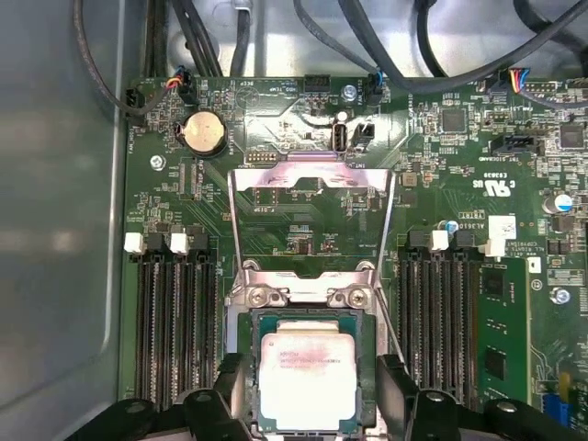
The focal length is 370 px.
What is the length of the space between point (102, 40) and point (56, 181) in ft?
0.238

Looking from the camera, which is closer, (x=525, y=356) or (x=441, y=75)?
(x=525, y=356)

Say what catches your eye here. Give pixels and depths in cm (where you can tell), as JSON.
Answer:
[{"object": "cpu cover", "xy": [311, 175]}, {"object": "coin battery", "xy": [204, 135], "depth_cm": 17.4}]

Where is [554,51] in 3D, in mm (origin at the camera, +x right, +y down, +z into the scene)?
(138, -91, 189)

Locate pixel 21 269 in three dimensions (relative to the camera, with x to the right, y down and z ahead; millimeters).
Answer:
(-87, 14, 115)

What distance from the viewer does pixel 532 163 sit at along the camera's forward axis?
0.177m

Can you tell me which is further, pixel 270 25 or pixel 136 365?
pixel 270 25

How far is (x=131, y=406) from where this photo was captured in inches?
3.98

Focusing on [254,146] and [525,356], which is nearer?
[525,356]

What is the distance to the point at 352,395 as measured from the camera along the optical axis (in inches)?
6.40

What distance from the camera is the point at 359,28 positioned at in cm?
13.6

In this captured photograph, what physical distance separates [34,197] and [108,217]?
49 millimetres

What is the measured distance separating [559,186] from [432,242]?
0.076 meters

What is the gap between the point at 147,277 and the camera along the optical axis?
17.2cm

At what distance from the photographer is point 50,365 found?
13.1 cm

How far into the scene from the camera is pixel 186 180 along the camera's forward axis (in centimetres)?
17.9

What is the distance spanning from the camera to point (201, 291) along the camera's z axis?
0.173 meters

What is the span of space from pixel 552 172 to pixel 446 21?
0.097 meters
